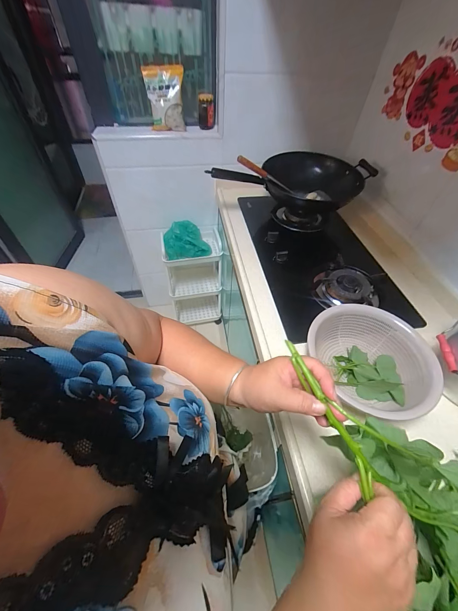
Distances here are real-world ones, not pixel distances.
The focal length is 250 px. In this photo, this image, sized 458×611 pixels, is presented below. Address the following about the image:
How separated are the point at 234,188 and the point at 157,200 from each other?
395 mm

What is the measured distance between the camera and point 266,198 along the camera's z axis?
1.175m

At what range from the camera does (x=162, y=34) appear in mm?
982

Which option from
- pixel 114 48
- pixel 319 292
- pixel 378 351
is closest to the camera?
pixel 378 351

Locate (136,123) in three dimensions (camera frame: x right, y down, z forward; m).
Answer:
(-0.413, -0.816, 1.138)

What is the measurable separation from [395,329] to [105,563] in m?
0.669

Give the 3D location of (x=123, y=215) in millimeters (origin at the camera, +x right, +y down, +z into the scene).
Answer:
(-548, -468, 1316)

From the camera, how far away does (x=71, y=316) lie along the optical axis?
0.223 metres

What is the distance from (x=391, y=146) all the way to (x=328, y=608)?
1500 mm

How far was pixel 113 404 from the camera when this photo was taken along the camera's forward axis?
0.697ft

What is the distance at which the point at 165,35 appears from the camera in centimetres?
98.6

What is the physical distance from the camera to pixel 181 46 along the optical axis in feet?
3.228

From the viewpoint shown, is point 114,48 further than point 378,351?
Yes

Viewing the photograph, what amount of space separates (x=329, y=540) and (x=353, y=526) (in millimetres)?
26

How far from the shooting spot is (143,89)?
1045mm

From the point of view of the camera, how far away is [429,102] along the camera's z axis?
80.9cm

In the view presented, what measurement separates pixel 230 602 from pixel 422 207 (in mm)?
1102

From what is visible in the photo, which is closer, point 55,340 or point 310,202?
point 55,340

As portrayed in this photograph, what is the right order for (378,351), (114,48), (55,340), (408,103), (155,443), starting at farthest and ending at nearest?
1. (114,48)
2. (408,103)
3. (378,351)
4. (155,443)
5. (55,340)

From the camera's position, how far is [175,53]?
3.348 ft

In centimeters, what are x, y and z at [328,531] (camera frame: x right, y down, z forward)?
(9.1, 20.5, 23.1)

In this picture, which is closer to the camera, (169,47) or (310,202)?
(310,202)

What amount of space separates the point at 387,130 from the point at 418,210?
0.463 metres
